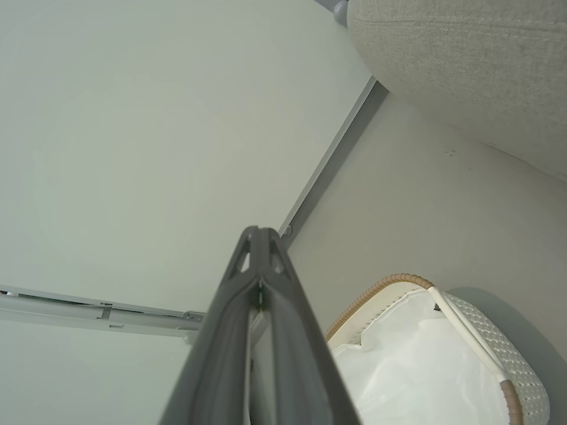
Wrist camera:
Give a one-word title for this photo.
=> Indoors
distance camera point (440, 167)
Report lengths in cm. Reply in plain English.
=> Around 57.5cm.
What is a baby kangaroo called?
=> A joey
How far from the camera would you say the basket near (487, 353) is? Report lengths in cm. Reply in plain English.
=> Roughly 29.3cm from the viewpoint.
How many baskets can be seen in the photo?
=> There is one basket.
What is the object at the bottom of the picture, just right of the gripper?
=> A white basket with tan trim
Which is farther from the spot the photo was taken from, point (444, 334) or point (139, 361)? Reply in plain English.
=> Looks like point (139, 361).
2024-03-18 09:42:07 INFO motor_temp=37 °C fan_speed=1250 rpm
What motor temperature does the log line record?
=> The log line records a motor temperature of 37 °C.
